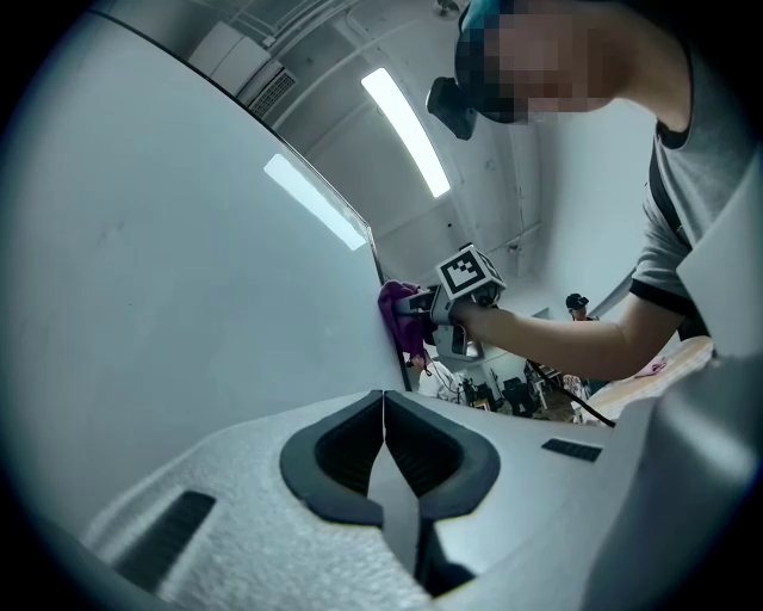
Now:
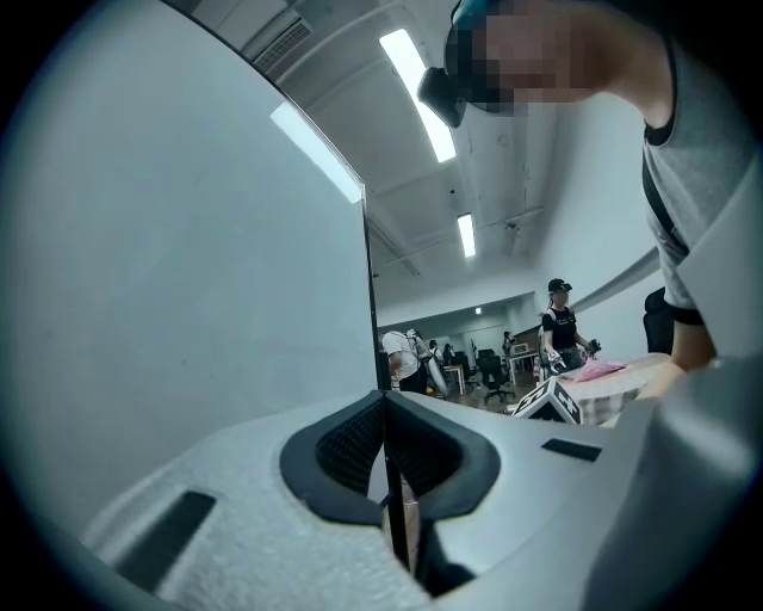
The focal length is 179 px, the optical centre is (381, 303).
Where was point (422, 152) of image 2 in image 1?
[417, 189]
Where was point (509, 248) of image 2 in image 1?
[514, 270]
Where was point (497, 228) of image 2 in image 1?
[499, 252]
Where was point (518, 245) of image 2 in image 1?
[522, 265]
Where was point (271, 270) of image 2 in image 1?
[250, 376]
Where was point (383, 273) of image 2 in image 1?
hidden
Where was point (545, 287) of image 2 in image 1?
[561, 303]
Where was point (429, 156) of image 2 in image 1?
[424, 193]
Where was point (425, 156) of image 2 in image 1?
[420, 193]
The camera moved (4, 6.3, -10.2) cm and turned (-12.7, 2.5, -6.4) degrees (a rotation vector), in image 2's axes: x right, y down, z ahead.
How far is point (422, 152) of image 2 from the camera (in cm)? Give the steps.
Same point in image 1: (417, 189)
Lens distortion: too large to triangulate
Estimated depth ≈ 181.0 cm
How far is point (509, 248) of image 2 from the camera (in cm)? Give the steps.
Same point in image 1: (514, 270)
Lens distortion: too large to triangulate
Estimated depth ≈ 350.0 cm
